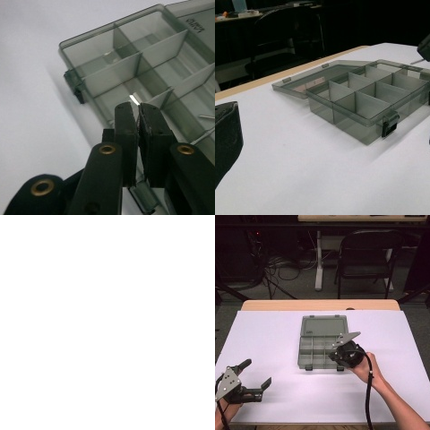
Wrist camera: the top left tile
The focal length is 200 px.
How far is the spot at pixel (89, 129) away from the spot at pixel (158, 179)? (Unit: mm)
127 millimeters
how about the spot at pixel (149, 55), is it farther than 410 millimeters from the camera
no
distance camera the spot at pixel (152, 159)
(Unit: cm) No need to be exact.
8 centimeters
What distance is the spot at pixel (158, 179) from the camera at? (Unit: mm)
76 millimeters
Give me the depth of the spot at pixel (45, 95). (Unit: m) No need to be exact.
0.22 meters
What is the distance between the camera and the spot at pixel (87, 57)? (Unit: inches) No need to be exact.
9 inches
